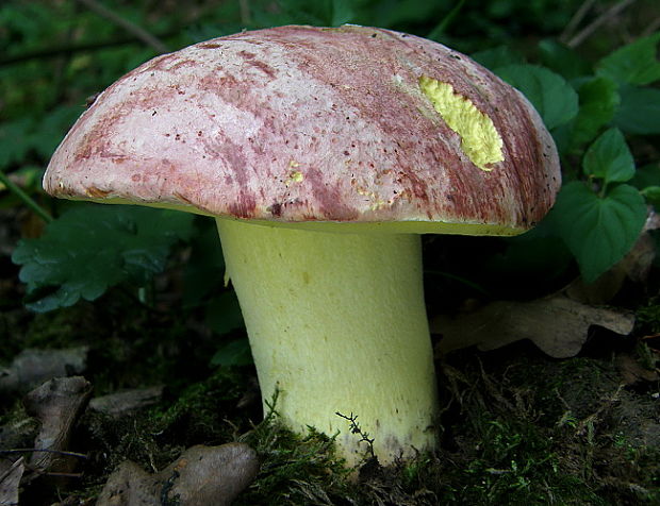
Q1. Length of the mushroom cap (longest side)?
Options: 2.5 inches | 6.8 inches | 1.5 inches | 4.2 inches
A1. 4.2 inches

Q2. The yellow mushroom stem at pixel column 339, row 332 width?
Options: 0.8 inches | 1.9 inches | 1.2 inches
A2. 1.9 inches

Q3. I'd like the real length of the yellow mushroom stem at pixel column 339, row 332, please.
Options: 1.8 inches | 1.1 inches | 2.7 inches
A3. 2.7 inches

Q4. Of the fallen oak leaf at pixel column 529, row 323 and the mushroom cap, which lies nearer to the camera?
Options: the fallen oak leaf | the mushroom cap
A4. the mushroom cap

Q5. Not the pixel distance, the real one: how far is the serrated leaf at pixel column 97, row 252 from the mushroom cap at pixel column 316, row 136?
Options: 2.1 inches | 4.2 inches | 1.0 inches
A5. 4.2 inches

